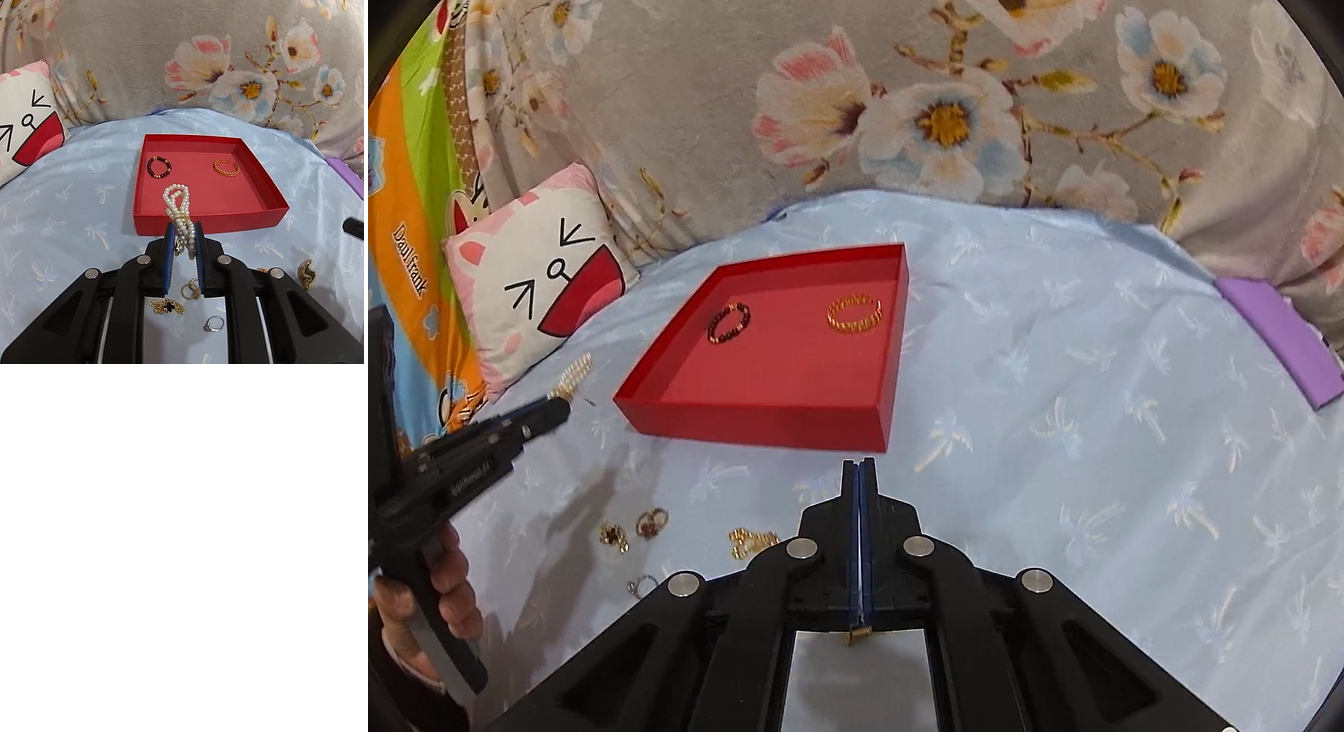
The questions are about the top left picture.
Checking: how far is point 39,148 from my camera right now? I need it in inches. The depth is 13.1 inches.
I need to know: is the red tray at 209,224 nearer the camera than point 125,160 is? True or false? True
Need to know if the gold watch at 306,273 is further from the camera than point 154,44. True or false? False
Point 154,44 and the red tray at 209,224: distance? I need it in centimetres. Close to 44.2 centimetres.
